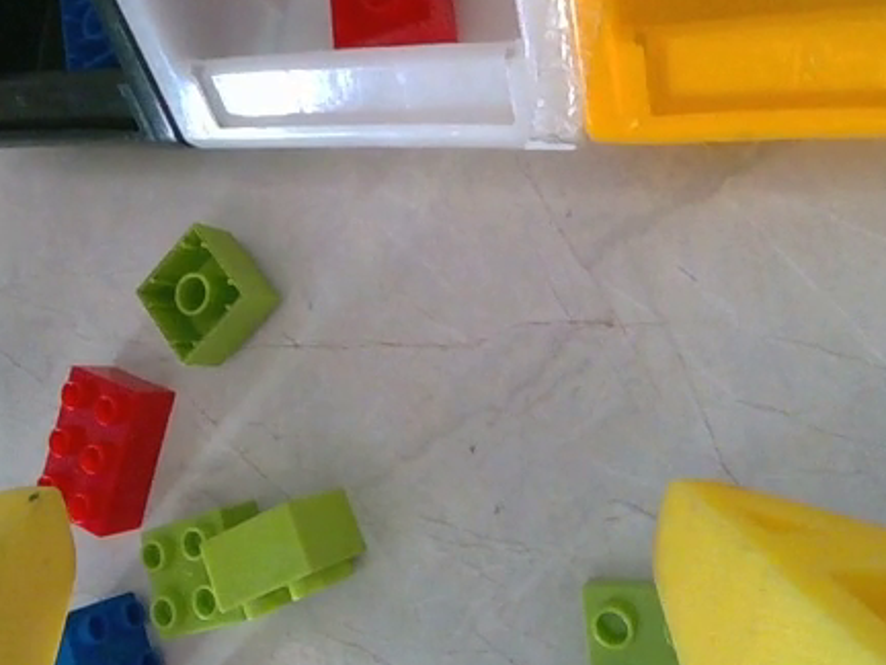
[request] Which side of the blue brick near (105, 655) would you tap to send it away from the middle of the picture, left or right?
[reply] right
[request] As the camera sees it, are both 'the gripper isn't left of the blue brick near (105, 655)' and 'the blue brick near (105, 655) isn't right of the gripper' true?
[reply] yes
